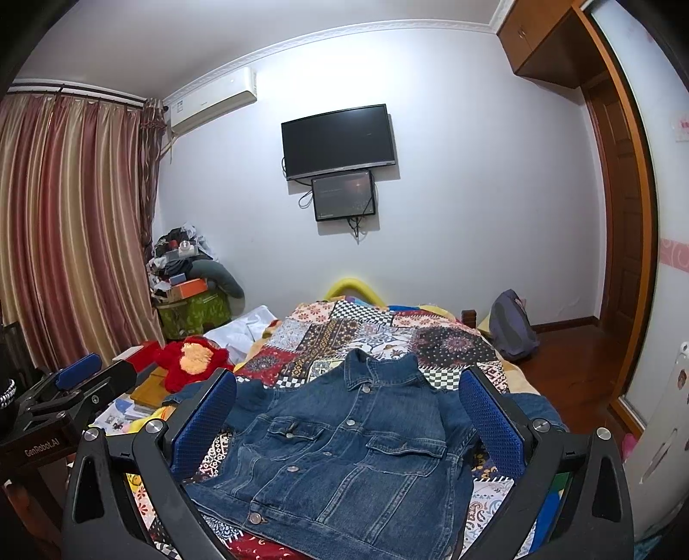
I'd like the distance from the camera to the point at 552,232.
Answer:
~145 centimeters
Estimate depth: the point at 441,170.
Answer:
~151 centimeters
Out of the point at 530,403 and the point at 253,106, which one is the farther away?
Answer:
the point at 253,106
